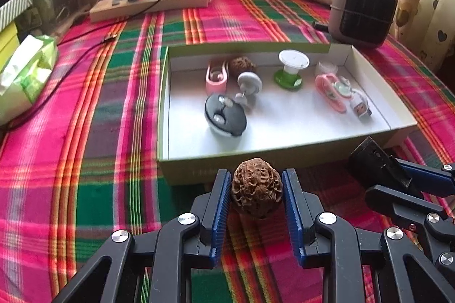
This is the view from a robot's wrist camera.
What would you say the width of the wrinkled walnut seen at column 256, row 187 is? No need to be exact. Write numbers in words.
three centimetres
Give the depth of the shallow green box seen at column 285, row 159 relative to the camera. No need to be exact. Write numbers in words.
sixteen centimetres
From where this photo was taken, how far away is the wrinkled walnut seen at column 256, row 187? No need to be exact. Write numbers in words.
ten centimetres
